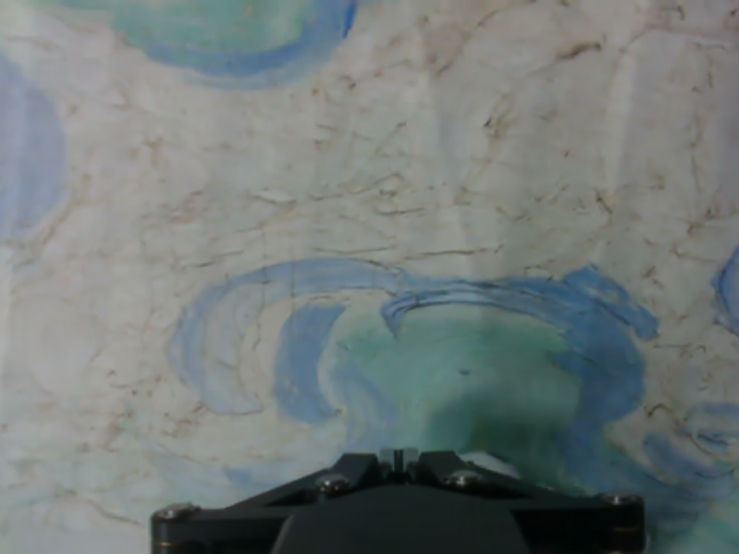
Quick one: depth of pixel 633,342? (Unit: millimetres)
277 mm.
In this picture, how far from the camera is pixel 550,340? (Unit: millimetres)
277 mm.
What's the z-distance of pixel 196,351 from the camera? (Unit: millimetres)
277 mm.
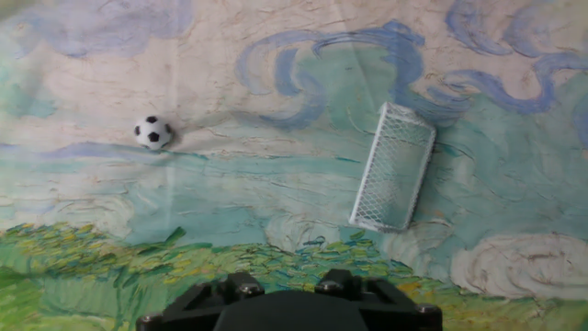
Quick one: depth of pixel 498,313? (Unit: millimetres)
400 mm.
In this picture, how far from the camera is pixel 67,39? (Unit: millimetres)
439 mm.
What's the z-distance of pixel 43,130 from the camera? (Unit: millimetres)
440 mm.
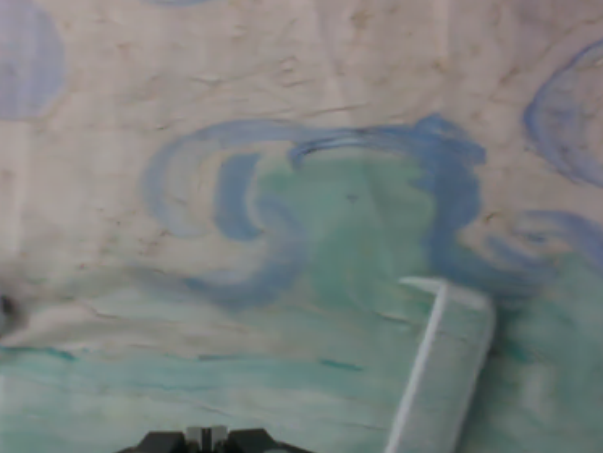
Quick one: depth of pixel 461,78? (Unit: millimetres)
419 mm.
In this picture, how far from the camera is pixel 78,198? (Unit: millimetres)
375 mm.
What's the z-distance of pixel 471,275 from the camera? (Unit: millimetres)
417 mm.
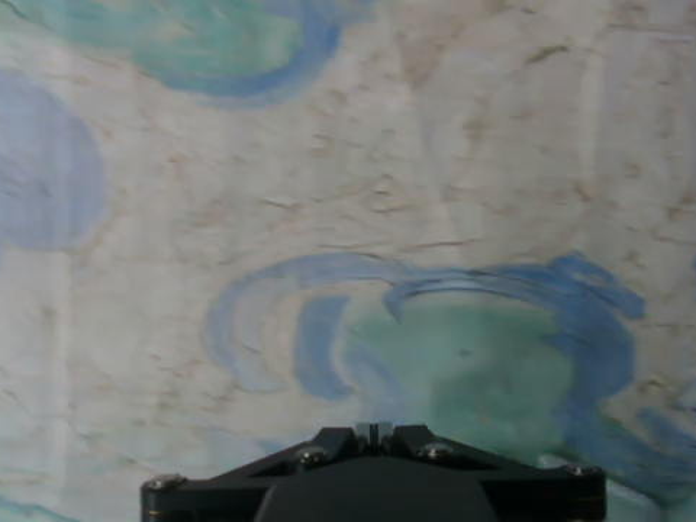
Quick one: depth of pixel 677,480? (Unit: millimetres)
284 mm.
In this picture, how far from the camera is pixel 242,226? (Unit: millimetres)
291 mm.
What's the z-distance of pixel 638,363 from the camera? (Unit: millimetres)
280 mm.
